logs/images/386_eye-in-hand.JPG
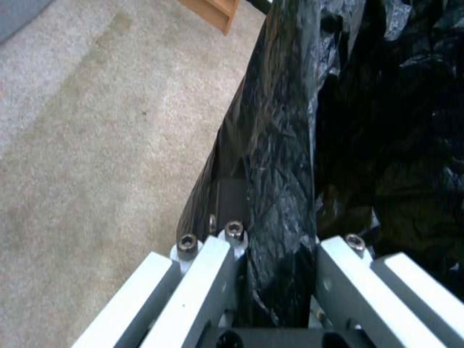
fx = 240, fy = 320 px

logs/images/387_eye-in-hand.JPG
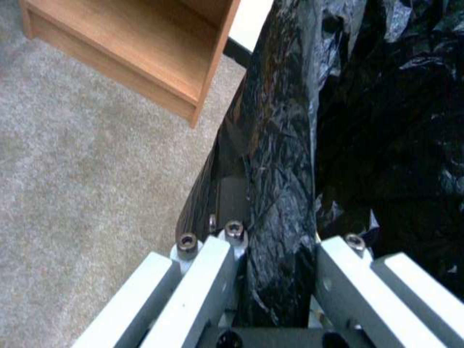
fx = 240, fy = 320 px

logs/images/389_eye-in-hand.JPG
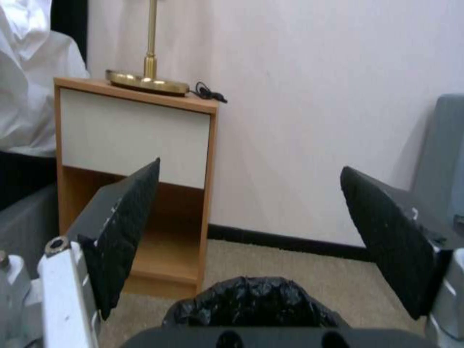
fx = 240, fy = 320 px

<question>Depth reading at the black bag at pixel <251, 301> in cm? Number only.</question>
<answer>35.7</answer>
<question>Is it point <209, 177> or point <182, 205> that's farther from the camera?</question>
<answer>point <182, 205></answer>
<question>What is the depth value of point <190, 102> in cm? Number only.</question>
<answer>58.1</answer>
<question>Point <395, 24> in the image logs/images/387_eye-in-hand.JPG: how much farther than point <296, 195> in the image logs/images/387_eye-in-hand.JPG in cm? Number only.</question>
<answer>7.6</answer>
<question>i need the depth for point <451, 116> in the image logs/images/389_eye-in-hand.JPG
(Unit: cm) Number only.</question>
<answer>84.1</answer>
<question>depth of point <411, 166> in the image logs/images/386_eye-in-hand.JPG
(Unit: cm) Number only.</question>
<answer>20.2</answer>
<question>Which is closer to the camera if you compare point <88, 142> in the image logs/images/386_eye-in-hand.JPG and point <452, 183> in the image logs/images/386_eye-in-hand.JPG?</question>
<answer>point <452, 183> in the image logs/images/386_eye-in-hand.JPG</answer>
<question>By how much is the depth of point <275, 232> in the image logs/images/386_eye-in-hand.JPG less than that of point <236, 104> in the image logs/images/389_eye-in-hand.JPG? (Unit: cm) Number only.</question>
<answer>83.9</answer>
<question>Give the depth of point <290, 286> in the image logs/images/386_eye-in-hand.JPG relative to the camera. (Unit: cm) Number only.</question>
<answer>7.9</answer>
